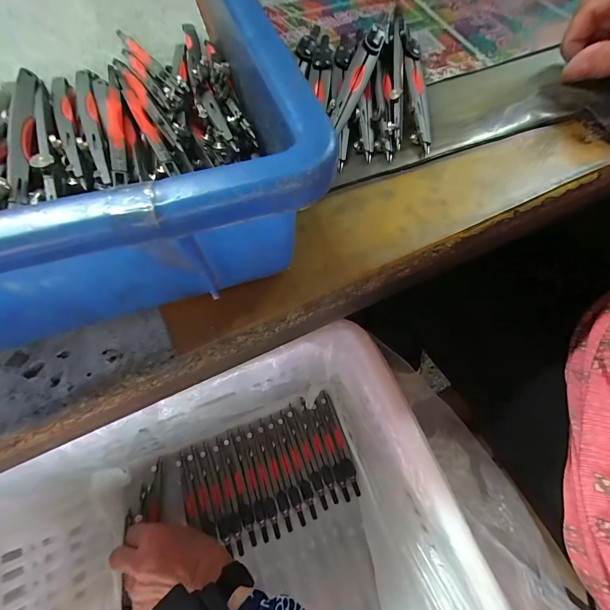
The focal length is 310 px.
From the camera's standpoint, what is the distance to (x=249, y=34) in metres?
0.110

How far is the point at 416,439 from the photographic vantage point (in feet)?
0.781

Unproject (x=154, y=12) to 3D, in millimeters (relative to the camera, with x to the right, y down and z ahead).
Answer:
(-91, -178, 189)

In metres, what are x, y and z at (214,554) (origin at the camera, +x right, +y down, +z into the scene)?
(-0.092, 0.253, 0.316)

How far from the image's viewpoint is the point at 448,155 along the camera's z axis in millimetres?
193

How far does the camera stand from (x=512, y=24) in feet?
0.860

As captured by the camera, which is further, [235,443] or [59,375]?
[235,443]

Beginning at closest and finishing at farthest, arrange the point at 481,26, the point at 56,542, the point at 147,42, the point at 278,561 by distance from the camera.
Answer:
the point at 147,42, the point at 481,26, the point at 56,542, the point at 278,561

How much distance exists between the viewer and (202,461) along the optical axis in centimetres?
40.3

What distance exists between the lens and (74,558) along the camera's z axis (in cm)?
30.1

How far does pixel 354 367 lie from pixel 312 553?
0.270m

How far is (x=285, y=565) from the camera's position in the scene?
36.5 centimetres

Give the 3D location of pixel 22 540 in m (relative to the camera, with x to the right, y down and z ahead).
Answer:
(-0.238, 0.198, 0.263)

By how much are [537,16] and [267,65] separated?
31.4 centimetres

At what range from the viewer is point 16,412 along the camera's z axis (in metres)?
0.133

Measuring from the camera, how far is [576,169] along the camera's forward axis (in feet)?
0.598

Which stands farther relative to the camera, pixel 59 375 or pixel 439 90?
pixel 439 90

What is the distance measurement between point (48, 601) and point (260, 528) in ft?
0.659

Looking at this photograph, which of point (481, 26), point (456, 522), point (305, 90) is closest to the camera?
point (305, 90)

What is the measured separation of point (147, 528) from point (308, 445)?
0.647 ft

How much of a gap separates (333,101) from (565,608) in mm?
417

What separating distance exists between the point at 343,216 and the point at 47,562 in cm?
38.2

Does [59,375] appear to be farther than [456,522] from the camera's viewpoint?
No
